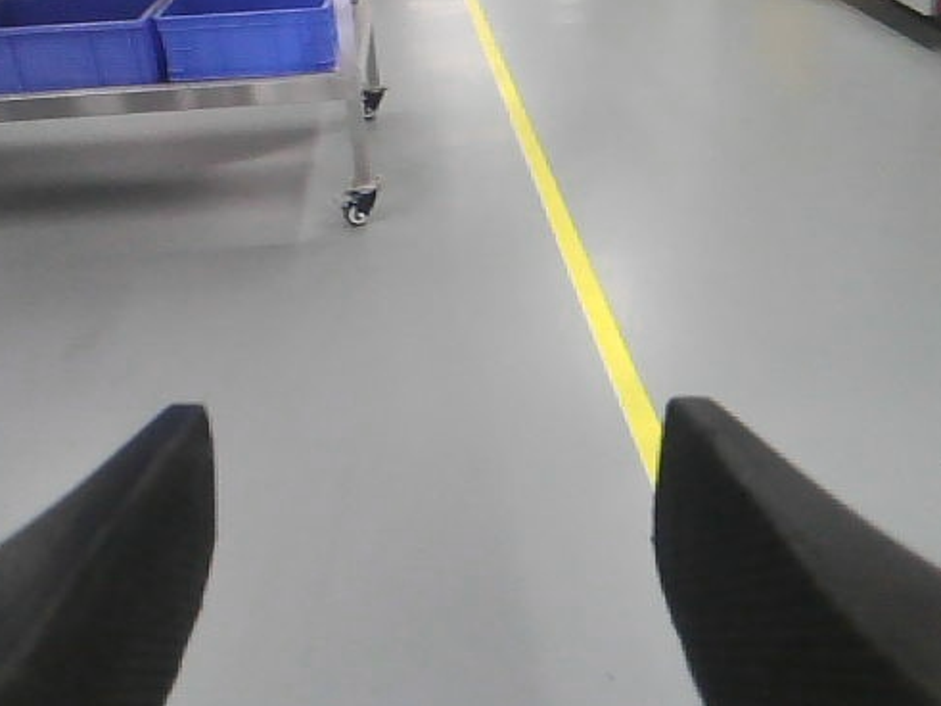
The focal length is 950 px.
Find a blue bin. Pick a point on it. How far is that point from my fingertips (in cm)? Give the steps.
Where the fingertips would meet: at (445, 464), depth ≈ 12.0 cm
Blue bin: at (240, 27), depth ≈ 219.8 cm
Ahead = object depth - fingertip depth = 219.8 - 12.0 = 207.8 cm
Right of the fingertips ≈ -47.0 cm
Down from the fingertips ≈ -49.2 cm
Distance = √(ahead² + right² + down²) = √(207.8² + (-47.0)² + (-49.2)²) = 218.7 cm
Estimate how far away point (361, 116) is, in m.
2.27
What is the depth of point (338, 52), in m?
2.21
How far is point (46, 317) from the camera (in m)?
2.07
